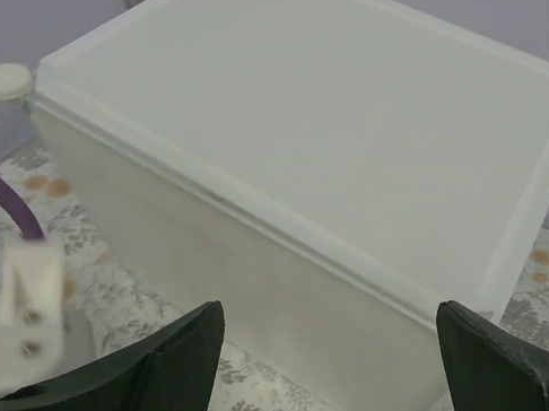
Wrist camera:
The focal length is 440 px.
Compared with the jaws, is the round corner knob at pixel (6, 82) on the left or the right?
It's left for the round corner knob at pixel (6, 82).
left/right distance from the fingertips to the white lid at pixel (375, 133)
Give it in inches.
It's 1.3 in right.
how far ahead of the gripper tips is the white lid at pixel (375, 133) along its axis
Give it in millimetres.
Still 205 mm.
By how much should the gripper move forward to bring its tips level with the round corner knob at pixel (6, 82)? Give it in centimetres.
The round corner knob at pixel (6, 82) is 23.0 cm ahead.
